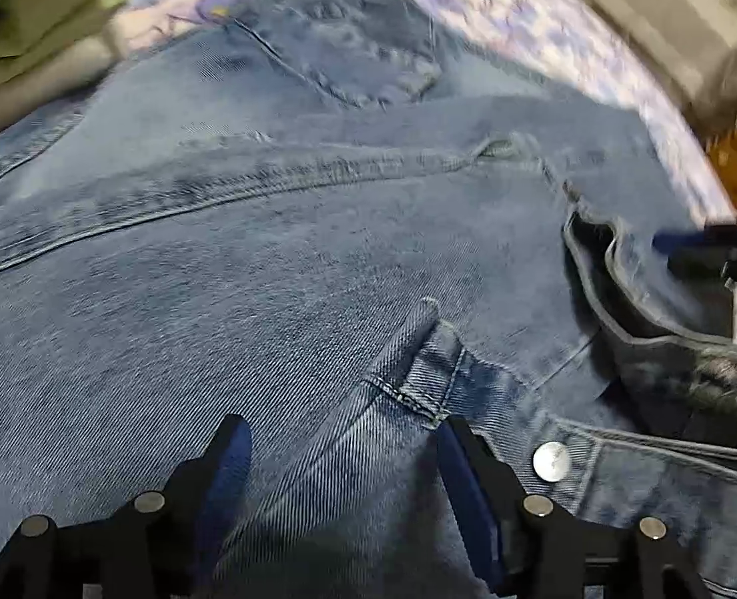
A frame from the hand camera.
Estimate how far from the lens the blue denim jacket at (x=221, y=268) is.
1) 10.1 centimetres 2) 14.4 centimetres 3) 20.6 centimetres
2
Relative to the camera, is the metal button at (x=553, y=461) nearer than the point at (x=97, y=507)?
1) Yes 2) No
2
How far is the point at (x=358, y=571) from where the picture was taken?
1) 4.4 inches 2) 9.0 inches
1
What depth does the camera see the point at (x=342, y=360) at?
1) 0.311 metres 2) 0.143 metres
2
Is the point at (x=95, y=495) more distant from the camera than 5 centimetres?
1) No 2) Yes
2
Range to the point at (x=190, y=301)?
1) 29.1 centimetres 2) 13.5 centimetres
2
